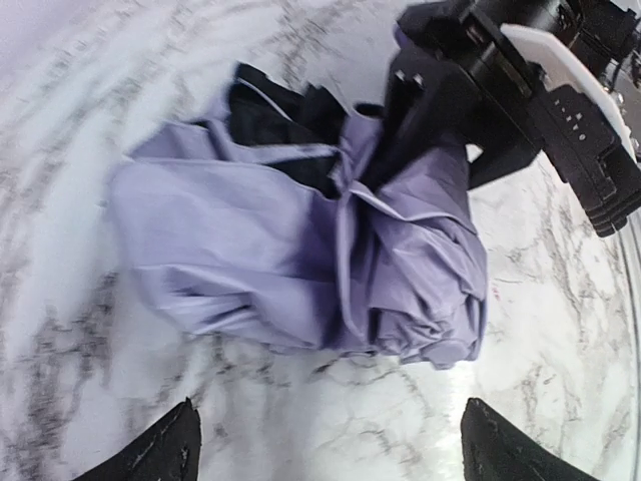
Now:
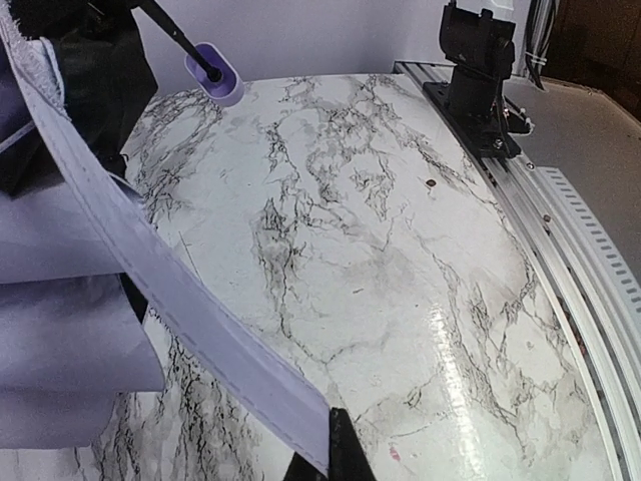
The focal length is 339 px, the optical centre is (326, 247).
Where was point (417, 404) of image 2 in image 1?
[517, 262]
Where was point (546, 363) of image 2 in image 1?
[605, 278]
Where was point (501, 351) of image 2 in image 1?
[577, 252]
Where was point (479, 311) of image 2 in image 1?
[566, 216]
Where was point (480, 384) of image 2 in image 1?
[561, 268]
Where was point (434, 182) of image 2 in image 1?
hidden
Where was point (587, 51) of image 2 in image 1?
out of view
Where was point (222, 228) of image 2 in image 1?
[370, 79]
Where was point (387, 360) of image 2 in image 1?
[499, 219]
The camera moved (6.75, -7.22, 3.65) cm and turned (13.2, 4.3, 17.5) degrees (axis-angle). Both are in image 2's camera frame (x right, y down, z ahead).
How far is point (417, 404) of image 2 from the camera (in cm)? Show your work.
In image 1: (517, 262)
Lens distortion: too large to triangulate
Depth ≈ 18.1 cm
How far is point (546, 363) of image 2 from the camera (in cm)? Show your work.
In image 1: (605, 278)
Lens distortion: too large to triangulate
Depth ≈ 19.1 cm
